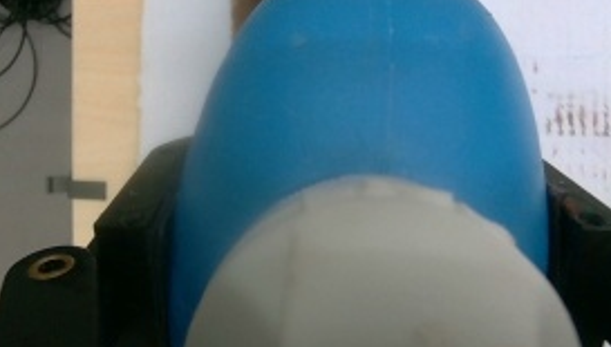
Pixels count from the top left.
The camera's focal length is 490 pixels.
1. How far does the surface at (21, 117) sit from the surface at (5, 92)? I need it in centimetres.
Estimated: 7.4 cm.
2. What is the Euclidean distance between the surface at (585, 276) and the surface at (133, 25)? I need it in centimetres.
I get 52.5 cm.
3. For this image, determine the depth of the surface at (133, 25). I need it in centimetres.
I'd estimate 51.3 cm.
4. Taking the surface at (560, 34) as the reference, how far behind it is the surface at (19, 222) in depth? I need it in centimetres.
Roughly 75.8 cm.
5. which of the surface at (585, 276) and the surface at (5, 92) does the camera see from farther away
The surface at (5, 92), by depth.
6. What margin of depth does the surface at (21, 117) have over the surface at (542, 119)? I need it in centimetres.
71.1 cm more distance.
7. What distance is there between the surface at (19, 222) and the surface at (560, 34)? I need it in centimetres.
127.7 cm or so.
